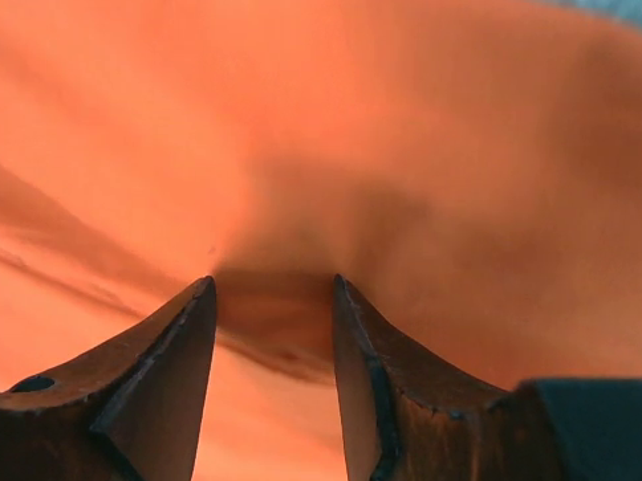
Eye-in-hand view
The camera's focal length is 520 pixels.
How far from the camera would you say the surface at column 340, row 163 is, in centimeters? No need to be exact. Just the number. 13
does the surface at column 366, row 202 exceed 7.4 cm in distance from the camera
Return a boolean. True
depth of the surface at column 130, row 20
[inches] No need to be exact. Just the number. 5
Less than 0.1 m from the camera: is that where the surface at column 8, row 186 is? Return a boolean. False
